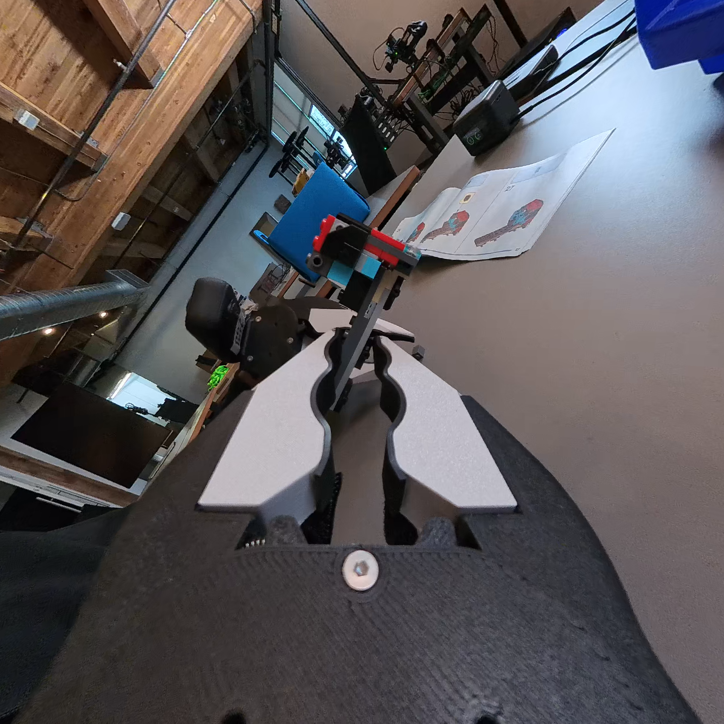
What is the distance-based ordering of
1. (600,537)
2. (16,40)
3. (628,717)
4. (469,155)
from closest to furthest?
(628,717)
(600,537)
(469,155)
(16,40)

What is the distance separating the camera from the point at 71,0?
2618 millimetres

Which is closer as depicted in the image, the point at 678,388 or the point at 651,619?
the point at 651,619

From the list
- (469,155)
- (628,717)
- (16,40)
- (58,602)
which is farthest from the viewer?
(16,40)

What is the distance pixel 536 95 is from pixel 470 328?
437 mm

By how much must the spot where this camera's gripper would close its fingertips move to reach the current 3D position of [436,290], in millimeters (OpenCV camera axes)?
(83, -65, 182)

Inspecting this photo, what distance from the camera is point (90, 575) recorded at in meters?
0.249

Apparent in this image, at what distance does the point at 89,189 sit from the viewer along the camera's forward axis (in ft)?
12.485

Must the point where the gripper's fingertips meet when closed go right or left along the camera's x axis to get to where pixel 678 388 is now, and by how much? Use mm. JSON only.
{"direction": "right", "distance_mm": 131}

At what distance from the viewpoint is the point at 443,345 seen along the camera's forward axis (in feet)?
0.870

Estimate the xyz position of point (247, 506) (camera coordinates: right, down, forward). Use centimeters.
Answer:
(-2.4, 3.0, 6.3)

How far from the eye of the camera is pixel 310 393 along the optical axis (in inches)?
3.70

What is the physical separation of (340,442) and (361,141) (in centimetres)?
164.1

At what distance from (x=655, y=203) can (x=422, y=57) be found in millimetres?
3002

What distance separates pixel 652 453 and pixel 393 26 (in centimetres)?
439.1

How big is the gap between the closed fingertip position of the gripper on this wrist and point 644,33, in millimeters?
274

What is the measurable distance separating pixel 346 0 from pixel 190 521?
474.1 centimetres

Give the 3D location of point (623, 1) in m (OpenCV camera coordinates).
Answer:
(0.334, -0.459, 0.387)

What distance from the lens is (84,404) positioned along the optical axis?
200.5cm

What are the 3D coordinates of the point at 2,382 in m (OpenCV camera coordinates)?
(-4.801, 0.280, 4.061)

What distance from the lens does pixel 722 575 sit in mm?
91

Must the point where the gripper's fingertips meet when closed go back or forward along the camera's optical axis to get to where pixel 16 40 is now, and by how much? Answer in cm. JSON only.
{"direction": "forward", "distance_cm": 230.6}

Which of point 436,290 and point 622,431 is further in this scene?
point 436,290

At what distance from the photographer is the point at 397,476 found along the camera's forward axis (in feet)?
0.233

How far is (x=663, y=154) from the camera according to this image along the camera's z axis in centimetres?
19.9

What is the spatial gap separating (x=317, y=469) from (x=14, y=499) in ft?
19.531

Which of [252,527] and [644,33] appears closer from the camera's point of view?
[252,527]
